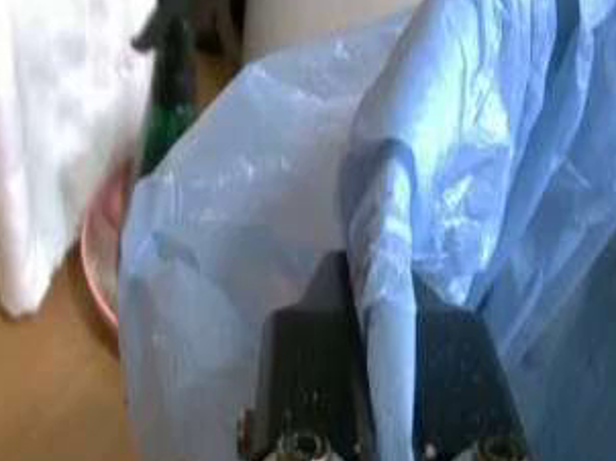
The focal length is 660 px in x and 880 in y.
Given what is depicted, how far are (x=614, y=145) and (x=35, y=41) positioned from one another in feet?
1.315

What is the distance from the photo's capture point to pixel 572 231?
185 millimetres

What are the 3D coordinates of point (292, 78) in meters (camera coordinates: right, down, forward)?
(-0.004, -0.031, 0.185)

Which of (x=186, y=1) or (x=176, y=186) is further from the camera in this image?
(x=186, y=1)

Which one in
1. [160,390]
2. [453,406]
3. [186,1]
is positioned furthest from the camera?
[186,1]

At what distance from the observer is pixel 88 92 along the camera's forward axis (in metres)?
0.533

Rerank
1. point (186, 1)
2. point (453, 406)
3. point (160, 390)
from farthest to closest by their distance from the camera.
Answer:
point (186, 1), point (160, 390), point (453, 406)

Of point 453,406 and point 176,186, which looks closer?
point 453,406

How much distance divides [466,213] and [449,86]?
2.8cm

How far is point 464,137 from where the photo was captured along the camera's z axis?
0.132m

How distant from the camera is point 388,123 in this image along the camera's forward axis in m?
0.115

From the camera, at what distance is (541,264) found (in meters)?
0.190

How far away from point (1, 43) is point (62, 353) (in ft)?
0.605

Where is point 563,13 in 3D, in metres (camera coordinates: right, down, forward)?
(0.055, -0.034, 0.144)

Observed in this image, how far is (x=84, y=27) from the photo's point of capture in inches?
19.83

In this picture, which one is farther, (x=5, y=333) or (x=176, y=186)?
(x=5, y=333)

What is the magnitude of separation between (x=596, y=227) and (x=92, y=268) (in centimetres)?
43.2

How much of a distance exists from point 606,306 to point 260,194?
12.2 centimetres

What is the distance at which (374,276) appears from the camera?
10.4cm

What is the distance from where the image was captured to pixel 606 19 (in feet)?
0.490

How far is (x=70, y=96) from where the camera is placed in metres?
0.515

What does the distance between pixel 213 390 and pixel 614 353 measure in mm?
144

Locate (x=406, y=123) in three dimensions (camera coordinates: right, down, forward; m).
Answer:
(0.017, -0.014, 0.115)
